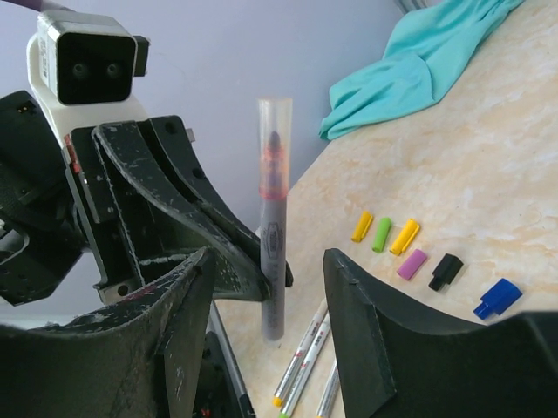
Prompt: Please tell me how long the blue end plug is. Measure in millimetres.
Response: Around 33 mm long.

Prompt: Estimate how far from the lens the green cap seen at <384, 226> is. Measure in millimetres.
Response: I'd estimate 383 mm.

